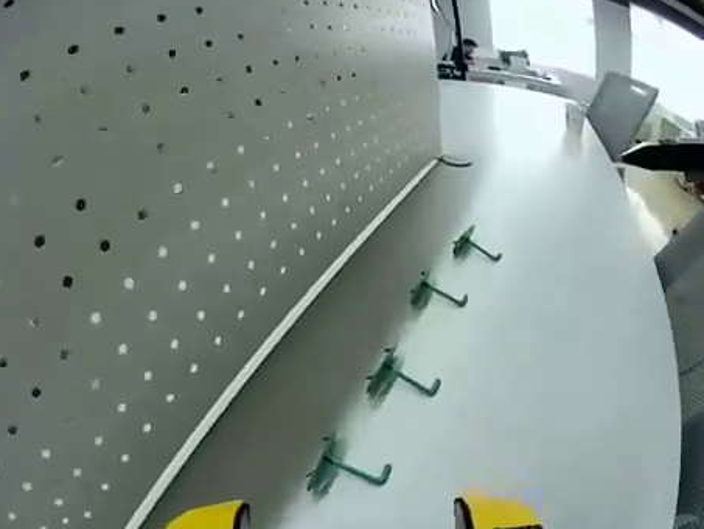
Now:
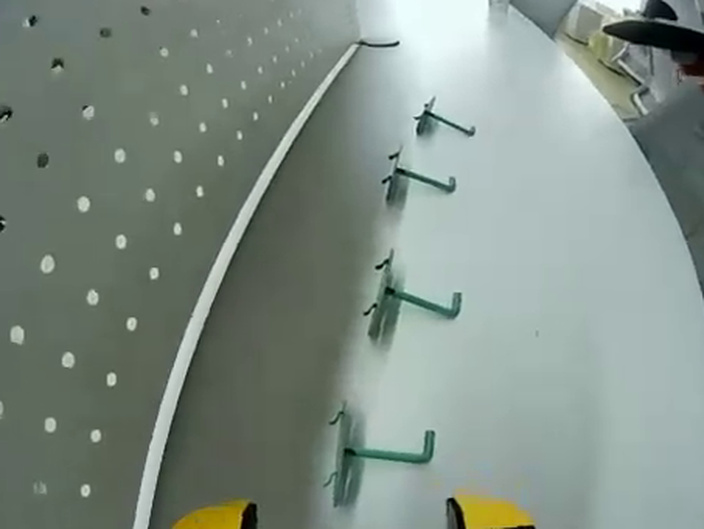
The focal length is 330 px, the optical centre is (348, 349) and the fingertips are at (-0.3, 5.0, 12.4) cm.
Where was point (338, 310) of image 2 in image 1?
[350, 373]
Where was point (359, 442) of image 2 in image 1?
[339, 457]
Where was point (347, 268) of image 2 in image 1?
[367, 346]
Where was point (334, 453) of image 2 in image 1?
[318, 457]
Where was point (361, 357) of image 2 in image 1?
[357, 405]
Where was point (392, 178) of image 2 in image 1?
[418, 289]
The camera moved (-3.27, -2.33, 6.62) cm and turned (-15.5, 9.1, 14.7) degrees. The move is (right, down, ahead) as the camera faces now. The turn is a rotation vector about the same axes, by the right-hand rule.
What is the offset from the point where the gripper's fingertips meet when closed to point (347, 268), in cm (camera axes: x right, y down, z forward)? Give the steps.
In image 1: (367, 346)
Lens distortion: small
With the camera's turn undone = (367, 346) rotated by (15.5, -9.1, -14.7) degrees = (301, 257)
Shift in x = 301 - 347 = -46 px
Pixels from centre = 301 - 348 = -47 px
Depth = (focal length * move right - pixels from centre * move ahead) / shift = (330 * (-3.27) - (-47) * 6.62) / (-46) = (-1079.1 - (-311.14)) / (-46) = -767.96 / (-46) = 16.7 cm
Right of the camera = (x - centre x) * depth / focal length = (347 - 348) * 16.7 / 330 = -0.1 cm
Down from the camera = (y - centre y) * depth / focal length = (268 - 349) * 16.7 / 330 = -4.1 cm
Offset = (right, down, depth) - fingertips = (-0.1, -4.1, 16.7) - (-0.3, 5.0, 12.4) = (0.2, -9.1, 4.3) cm
Between the fingers? no
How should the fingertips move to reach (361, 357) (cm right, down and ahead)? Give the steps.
In image 1: (357, 405)
Lens distortion: small
With the camera's turn undone = (357, 405) rotated by (15.5, -9.1, -14.7) degrees = (307, 319)
Shift in x = 307 - 361 = -54 px
Pixels from centre = 307 - 348 = -41 px
Depth = (focal length * move right - pixels from centre * move ahead) / shift = (330 * (-3.27) - (-41) * 6.62) / (-54) = (-1079.1 - (-271.42)) / (-54) = -807.68 / (-54) = 15.0 cm
Right of the camera = (x - centre x) * depth / focal length = (361 - 348) * 15.0 / 330 = 0.6 cm
Down from the camera = (y - centre y) * depth / focal length = (357 - 349) * 15.0 / 330 = 0.4 cm
Offset = (right, down, depth) - fingertips = (0.6, 0.4, 15.0) - (-0.3, 5.0, 12.4) = (0.9, -4.6, 2.6) cm
Between the fingers? no
